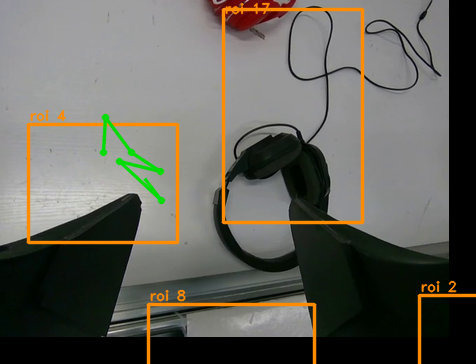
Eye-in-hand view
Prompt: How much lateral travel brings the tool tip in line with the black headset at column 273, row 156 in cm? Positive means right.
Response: 6.9

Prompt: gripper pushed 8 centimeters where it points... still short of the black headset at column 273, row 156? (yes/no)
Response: yes

